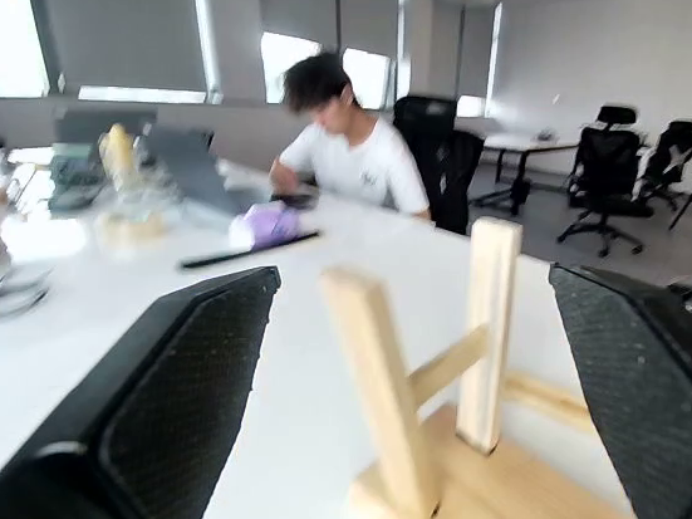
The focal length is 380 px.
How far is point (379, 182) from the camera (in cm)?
126.1
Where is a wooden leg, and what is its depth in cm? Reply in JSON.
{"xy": [494, 238], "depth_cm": 31.4}
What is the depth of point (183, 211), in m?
1.020
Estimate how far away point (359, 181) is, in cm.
127.8
